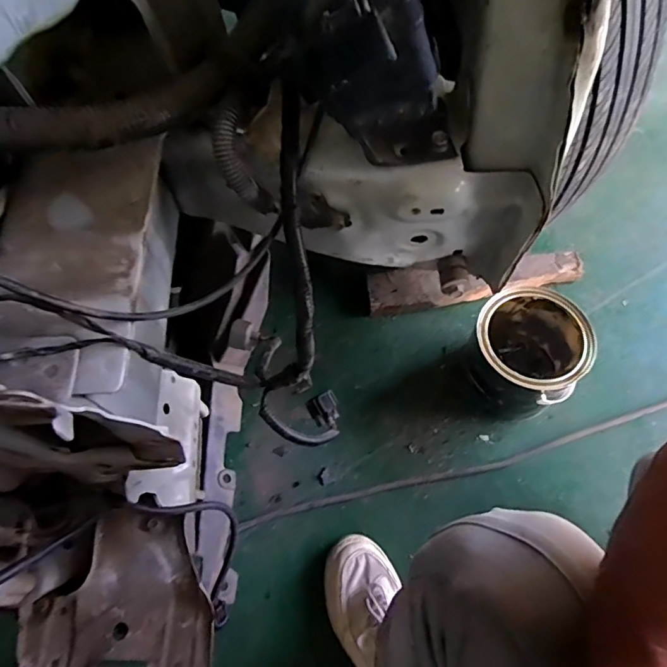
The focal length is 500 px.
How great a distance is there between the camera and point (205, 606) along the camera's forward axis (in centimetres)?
45.4

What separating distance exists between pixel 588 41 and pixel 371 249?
0.586ft

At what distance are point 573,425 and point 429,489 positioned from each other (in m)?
0.25

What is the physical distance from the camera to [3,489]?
432 millimetres

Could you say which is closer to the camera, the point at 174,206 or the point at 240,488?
the point at 174,206

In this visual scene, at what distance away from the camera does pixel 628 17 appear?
18.46 inches

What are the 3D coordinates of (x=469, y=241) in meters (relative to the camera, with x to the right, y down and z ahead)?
(0.099, -0.067, 0.361)

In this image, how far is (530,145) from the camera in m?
0.29

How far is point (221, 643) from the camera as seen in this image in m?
0.66

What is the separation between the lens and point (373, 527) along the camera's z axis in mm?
734

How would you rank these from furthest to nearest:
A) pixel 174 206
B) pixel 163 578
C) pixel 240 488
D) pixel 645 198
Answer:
pixel 645 198 > pixel 240 488 > pixel 163 578 > pixel 174 206

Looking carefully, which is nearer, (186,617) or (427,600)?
(427,600)

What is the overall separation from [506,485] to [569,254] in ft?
1.41

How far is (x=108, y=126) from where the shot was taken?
260 mm

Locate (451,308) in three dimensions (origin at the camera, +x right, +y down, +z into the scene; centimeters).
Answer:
(21.1, -4.5, 89.1)

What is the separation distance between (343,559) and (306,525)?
0.295 feet

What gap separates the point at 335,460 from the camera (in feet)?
2.58

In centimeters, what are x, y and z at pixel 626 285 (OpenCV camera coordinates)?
(53.8, -8.9, 91.0)

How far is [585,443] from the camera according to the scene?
0.77 metres

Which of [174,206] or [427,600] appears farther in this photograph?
[174,206]

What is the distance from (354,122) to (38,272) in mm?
180

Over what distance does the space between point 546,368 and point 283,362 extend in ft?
1.44

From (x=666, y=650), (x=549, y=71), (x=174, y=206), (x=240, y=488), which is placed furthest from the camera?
(x=240, y=488)
